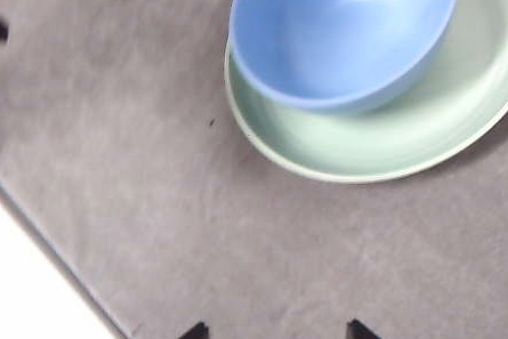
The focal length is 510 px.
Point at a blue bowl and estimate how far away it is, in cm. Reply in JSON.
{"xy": [338, 23], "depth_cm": 35.3}
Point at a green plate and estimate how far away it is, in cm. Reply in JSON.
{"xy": [488, 57], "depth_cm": 31.3}
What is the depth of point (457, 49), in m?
0.33
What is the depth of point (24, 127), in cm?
44.9
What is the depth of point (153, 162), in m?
0.39
